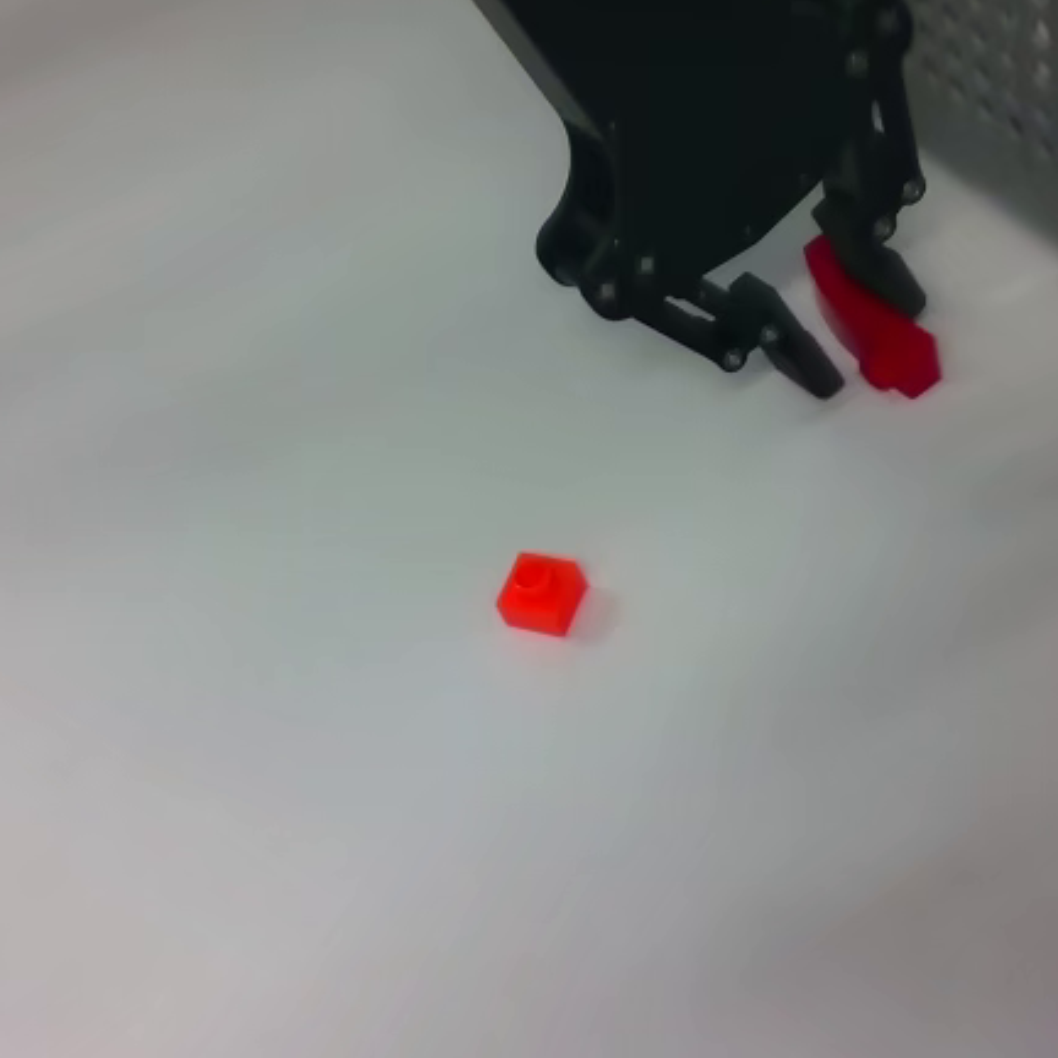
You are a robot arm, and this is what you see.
1. Does the small red block @ (x=547, y=586) have a width larger than 30mm? (yes/no)
no
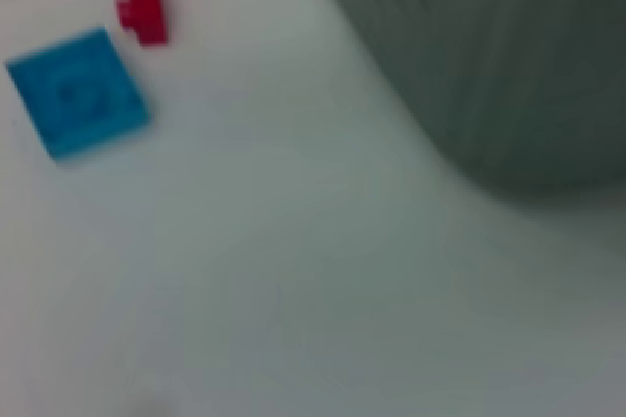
2. Does the blue block @ (x=83, y=101) have a width larger than 60mm? (yes/no)
no
